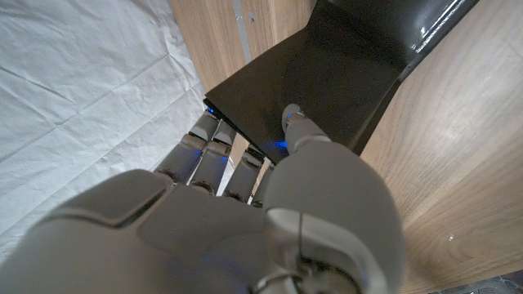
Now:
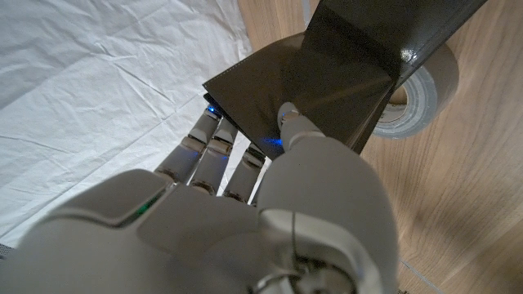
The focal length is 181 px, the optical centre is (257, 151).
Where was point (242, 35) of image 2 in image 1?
[168, 20]
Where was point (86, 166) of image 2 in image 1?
out of view
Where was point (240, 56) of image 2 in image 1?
[169, 47]
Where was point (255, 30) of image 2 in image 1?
[184, 17]
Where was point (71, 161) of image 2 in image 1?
out of view
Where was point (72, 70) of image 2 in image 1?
out of view
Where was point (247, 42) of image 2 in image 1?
[175, 29]
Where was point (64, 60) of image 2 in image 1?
out of view
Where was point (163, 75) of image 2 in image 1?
[50, 64]
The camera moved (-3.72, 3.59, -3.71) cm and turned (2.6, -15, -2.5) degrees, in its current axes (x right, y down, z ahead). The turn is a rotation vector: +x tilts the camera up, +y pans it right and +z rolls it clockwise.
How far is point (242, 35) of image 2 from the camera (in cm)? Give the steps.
Match in image 1: (168, 20)
Lens distortion: small, but non-square pixels can throw off triangulation
Depth by eye ~ 55.0 cm
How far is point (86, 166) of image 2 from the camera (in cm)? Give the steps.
Match in image 1: out of view, so can't triangulate
Depth by eye ~ 47.6 cm
